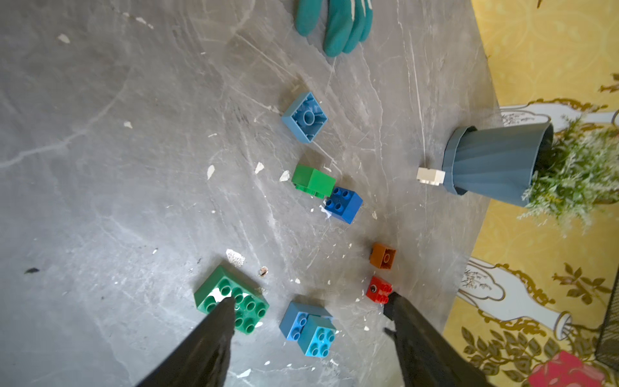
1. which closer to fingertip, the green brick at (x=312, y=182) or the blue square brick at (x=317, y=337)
The green brick is the nearer one.
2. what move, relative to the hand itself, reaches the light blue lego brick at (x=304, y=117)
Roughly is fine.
0.01 m left, 0.05 m up and 0.15 m forward.
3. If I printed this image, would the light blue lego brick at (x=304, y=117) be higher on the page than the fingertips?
Yes.
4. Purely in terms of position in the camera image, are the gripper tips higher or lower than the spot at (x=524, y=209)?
In the camera image, the gripper tips appear lower than the spot at (x=524, y=209).
